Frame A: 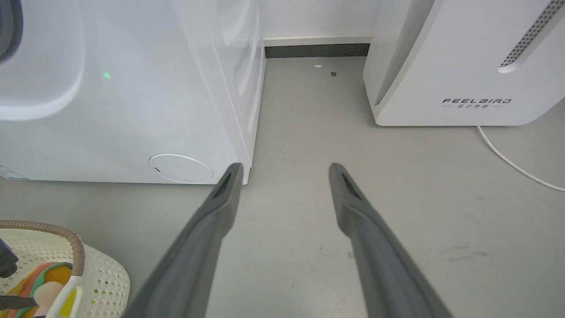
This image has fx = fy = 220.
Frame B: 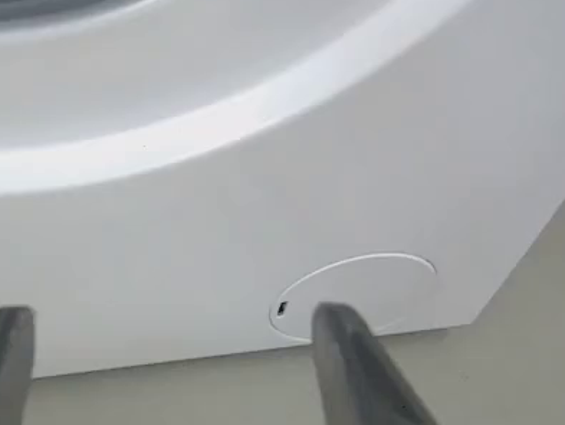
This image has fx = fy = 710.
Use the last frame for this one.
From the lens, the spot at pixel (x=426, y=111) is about 35.4 cm away.
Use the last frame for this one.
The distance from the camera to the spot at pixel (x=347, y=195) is 39.1 cm.
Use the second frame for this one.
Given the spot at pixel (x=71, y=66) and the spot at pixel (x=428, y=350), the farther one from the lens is the spot at pixel (x=428, y=350).
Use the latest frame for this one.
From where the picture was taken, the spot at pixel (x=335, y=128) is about 34.8 cm away.
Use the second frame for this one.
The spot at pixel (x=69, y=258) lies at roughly 38.0 cm from the camera.
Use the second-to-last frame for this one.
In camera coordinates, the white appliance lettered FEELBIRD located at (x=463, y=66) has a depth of 37.9 cm.
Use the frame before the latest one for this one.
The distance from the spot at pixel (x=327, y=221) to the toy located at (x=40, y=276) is 48.6 cm.
